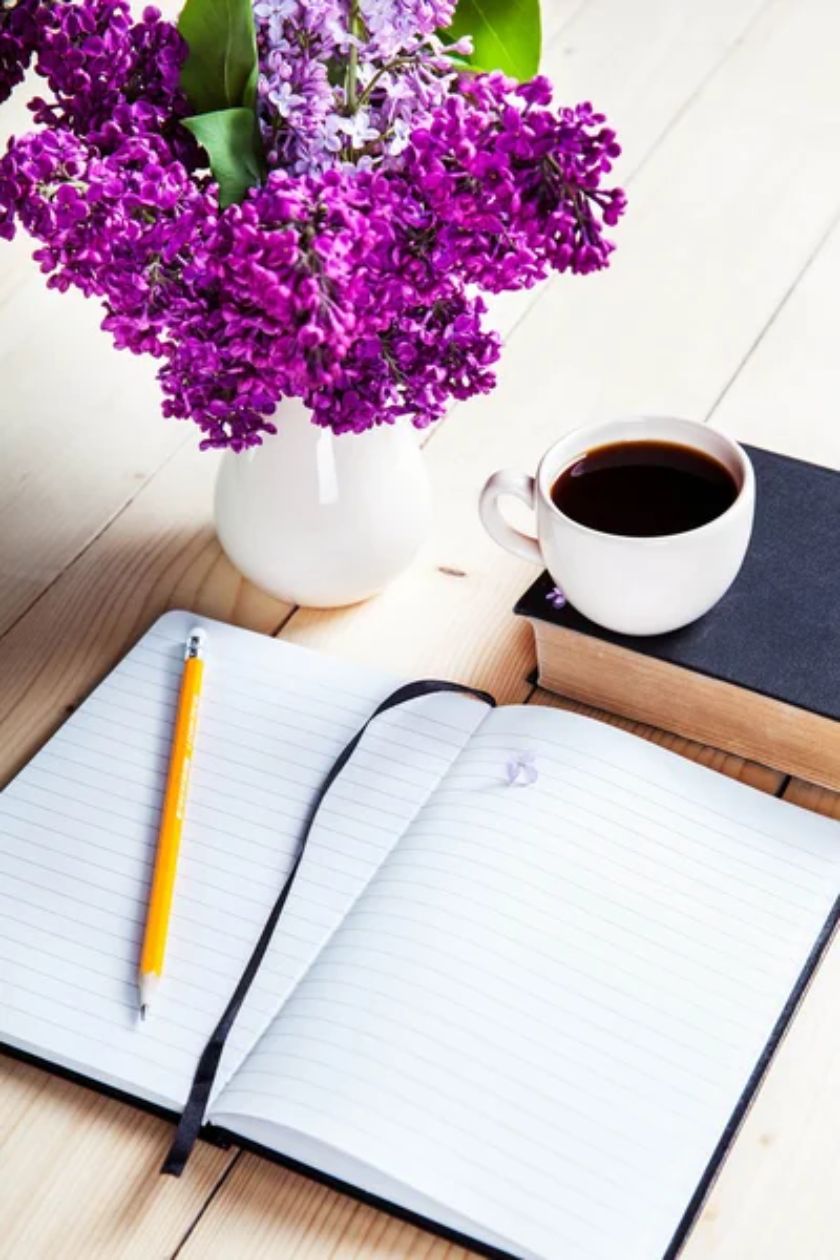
The actual length of the black coffee is close to 3.1 in.
The breadth of the white coffee cup is about 4.3 in.
The width of the yellow pencil is 0.3 in.
From the image, the width of the white ceramic vase is estimated at 3.8 in.
